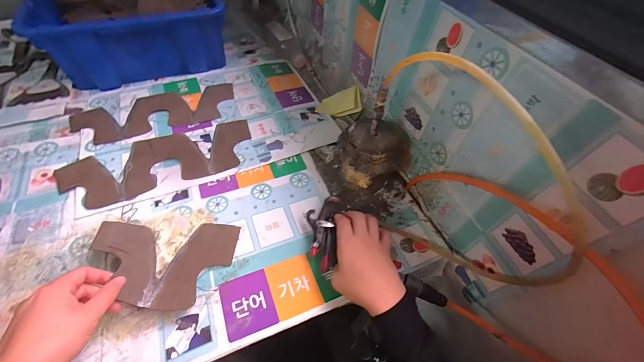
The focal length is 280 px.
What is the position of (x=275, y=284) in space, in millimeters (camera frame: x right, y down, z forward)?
(-71, 159, 431)

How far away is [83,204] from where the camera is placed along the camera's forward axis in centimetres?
49.7

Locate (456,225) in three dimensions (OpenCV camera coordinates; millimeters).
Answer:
(226, 75, 473)

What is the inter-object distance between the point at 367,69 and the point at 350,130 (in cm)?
19.5

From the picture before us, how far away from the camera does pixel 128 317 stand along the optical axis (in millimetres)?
394

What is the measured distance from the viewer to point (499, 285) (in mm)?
421

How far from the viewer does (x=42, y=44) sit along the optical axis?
61.3cm

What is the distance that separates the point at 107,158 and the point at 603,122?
75.6 cm

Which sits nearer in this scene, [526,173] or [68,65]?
[526,173]

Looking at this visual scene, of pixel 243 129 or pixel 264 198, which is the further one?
pixel 243 129

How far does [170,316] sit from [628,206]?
0.540m

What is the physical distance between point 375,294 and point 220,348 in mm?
219

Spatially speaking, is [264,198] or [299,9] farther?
[299,9]

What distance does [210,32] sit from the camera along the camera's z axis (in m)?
0.716

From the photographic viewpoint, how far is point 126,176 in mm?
542

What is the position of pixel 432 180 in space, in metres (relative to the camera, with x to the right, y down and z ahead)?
(0.196, -0.001, 0.503)

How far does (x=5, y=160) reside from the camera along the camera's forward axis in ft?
1.815

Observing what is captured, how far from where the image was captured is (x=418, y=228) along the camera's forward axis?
1.667 feet

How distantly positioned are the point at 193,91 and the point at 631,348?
878mm

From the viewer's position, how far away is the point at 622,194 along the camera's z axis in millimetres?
262

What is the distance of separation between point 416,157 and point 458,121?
125 millimetres

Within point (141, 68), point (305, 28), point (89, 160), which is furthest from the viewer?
point (305, 28)

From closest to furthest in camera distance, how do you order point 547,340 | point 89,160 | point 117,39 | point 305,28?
point 547,340 → point 89,160 → point 117,39 → point 305,28
